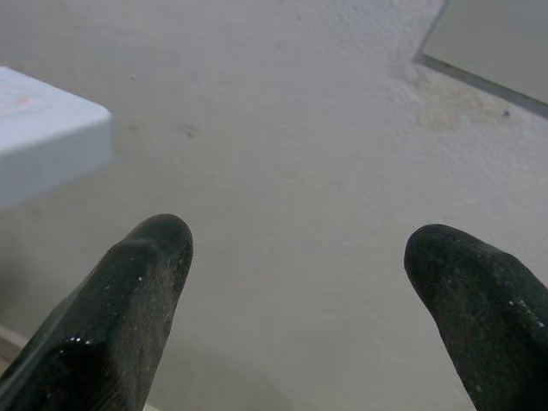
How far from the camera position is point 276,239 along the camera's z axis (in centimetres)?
42.0

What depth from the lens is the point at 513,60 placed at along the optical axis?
0.272 m

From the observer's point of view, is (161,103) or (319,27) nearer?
(319,27)

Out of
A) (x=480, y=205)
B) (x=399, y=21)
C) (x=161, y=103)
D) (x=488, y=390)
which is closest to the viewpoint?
(x=488, y=390)

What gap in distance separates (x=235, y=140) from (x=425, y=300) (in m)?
0.309

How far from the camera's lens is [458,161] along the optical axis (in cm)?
31.9

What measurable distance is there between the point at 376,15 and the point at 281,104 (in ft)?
0.367

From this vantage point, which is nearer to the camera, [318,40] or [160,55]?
[318,40]

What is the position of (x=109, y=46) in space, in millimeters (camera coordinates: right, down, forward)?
(-176, -170, 372)

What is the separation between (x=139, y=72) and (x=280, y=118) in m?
0.163

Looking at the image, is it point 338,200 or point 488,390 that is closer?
point 488,390

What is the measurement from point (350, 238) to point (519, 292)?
328mm

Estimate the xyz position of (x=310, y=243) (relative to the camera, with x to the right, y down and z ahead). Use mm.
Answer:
(42, 44, 408)

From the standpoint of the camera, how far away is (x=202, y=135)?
1.267ft

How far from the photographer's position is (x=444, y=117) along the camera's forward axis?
0.306 m

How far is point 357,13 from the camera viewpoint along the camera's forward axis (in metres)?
0.291

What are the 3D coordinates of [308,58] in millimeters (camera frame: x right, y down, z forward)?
(31, -134, 318)

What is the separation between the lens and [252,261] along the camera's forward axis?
1.465 ft

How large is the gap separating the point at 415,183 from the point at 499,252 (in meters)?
0.280

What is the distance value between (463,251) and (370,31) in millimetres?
269

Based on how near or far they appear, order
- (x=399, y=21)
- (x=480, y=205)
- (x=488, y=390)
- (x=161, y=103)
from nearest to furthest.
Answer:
(x=488, y=390)
(x=399, y=21)
(x=480, y=205)
(x=161, y=103)

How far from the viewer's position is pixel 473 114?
0.979 ft

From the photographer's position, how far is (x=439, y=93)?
299 mm
